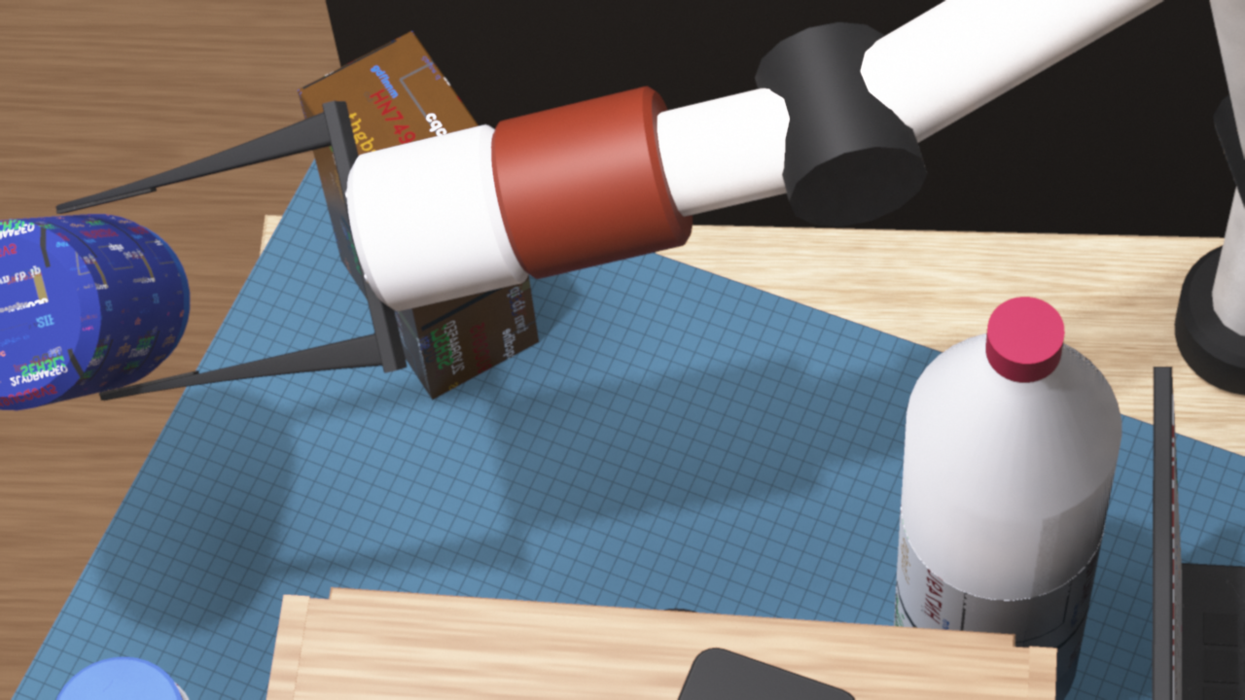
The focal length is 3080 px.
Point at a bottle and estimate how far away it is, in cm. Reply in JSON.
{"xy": [1008, 486], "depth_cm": 123.2}
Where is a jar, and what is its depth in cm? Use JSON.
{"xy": [85, 306], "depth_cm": 122.8}
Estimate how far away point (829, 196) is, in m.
1.220
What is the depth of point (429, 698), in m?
1.283
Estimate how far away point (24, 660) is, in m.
2.365
